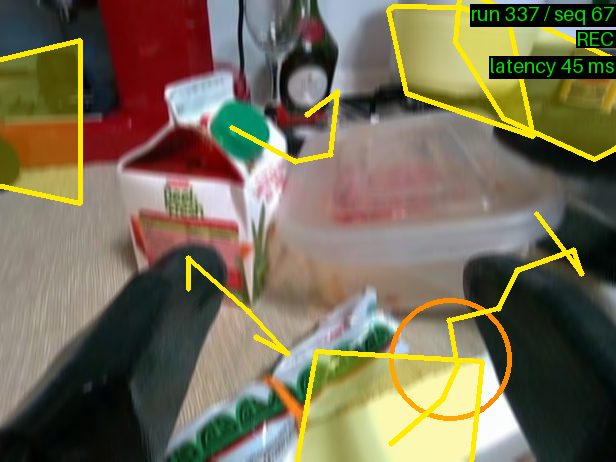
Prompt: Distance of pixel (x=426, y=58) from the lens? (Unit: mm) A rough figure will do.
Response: 516

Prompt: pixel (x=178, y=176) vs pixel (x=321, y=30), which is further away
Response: pixel (x=321, y=30)

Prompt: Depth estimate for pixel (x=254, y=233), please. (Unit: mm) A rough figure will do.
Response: 199

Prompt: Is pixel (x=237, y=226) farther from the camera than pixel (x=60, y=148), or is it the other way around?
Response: pixel (x=60, y=148)

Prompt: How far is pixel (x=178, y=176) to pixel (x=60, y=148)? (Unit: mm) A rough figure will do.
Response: 245

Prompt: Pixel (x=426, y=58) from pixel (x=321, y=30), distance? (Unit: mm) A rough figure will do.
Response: 143

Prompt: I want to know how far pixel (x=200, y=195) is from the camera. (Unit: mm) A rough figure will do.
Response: 189

